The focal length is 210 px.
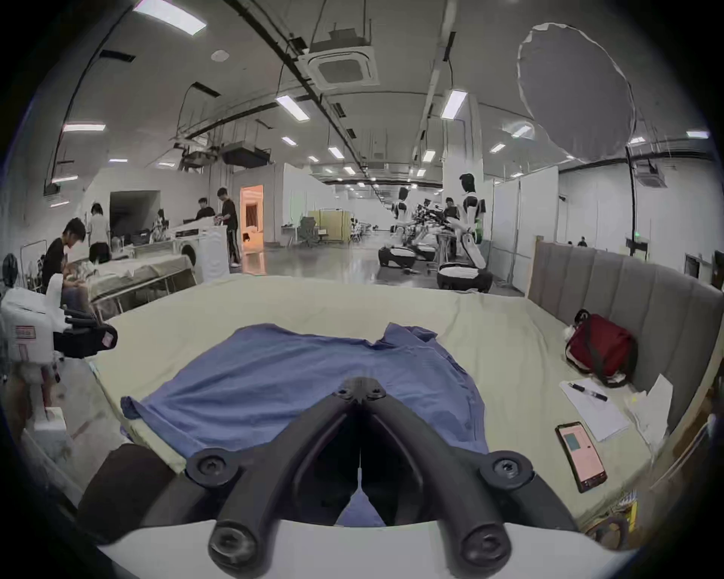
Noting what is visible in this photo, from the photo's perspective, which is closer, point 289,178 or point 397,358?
point 397,358

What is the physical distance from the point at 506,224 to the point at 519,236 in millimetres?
526

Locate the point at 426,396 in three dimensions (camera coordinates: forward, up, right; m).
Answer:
(0.363, -0.203, 0.122)

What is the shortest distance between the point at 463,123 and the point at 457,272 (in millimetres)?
5401

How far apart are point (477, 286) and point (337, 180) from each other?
730.5 centimetres

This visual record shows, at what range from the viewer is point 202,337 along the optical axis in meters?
0.546

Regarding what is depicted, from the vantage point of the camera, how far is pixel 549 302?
806mm

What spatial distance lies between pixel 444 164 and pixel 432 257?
115.21 inches

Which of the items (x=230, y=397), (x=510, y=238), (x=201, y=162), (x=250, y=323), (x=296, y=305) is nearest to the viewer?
(x=230, y=397)

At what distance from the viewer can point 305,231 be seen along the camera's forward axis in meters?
7.004

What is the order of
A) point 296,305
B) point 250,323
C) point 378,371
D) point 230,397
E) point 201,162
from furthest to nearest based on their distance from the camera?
point 201,162, point 296,305, point 250,323, point 378,371, point 230,397

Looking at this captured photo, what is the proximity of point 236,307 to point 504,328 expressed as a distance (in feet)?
3.530

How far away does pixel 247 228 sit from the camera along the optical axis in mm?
7319

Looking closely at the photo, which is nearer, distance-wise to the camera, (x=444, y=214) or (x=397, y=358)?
(x=397, y=358)

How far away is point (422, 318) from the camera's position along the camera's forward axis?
77.6 centimetres

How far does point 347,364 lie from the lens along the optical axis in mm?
484

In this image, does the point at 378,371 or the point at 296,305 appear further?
the point at 296,305

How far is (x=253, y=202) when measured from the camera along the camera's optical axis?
7077mm

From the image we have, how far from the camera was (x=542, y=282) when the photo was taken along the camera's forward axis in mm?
887

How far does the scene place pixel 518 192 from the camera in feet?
8.476

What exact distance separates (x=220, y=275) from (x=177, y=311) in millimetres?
2381

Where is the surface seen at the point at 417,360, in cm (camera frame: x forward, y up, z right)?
(48.8, -17.0, 13.3)

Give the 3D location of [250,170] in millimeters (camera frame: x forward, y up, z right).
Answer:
(6545, 4497, -4213)
